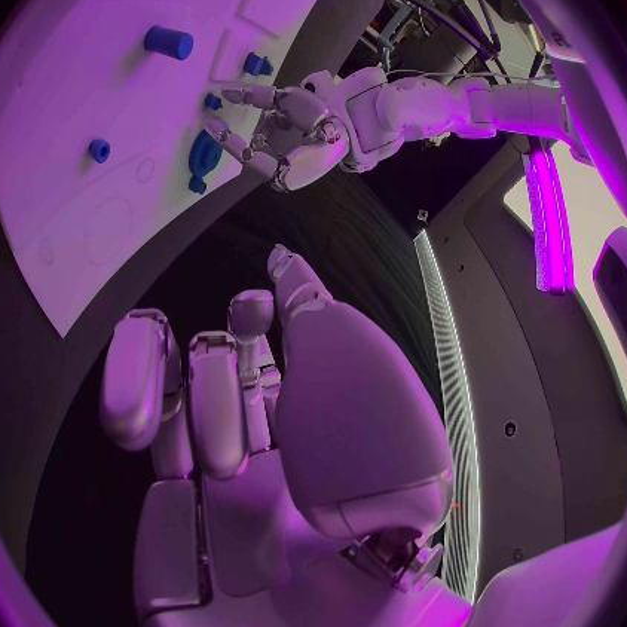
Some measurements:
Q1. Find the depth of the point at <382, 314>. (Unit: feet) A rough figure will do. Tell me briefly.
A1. Its depth is about 4 feet.

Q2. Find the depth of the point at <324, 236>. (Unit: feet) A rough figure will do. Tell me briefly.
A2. Its depth is about 4 feet.

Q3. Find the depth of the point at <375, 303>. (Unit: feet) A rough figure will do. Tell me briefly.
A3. Its depth is about 4 feet.

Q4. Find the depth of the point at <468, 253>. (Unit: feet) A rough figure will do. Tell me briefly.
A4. Its depth is about 7 feet.

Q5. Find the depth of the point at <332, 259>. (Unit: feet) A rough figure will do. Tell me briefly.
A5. Its depth is about 4 feet.

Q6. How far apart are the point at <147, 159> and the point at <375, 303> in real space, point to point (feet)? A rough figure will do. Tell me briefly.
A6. 4 feet

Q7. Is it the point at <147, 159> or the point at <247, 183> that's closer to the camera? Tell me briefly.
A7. The closer one is the point at <147, 159>.

